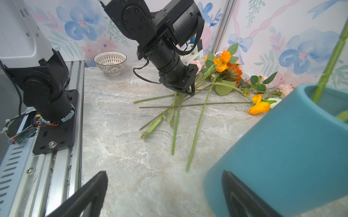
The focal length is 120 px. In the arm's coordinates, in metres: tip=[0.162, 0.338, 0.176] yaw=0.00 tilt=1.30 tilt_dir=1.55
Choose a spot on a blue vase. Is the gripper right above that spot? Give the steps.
Blue vase: pixel (282, 150)
Spot straight below the gripper: (153, 216)
Error right in the image ≈ 0.103 m
Error up in the image ≈ 0.019 m
Image right, in the arm's axes = (cos(yaw), sin(yaw)) = (cos(0.00), sin(0.00)) = (1.000, 0.000)
Image up, in the arm's axes = (-sin(yaw), cos(yaw)) = (0.000, 1.000)
Move = error right × image right + error up × image up = 0.103 × (1.000, 0.000) + 0.019 × (0.000, 1.000) = (0.103, 0.019) m
New position = tip + move = (0.162, 0.338) + (0.103, 0.019) = (0.265, 0.357) m
Length of the move = √(0.103² + 0.019²) = 0.105 m
Lined up (within 0.02 m)? 0.105 ≥ 0.02, so no
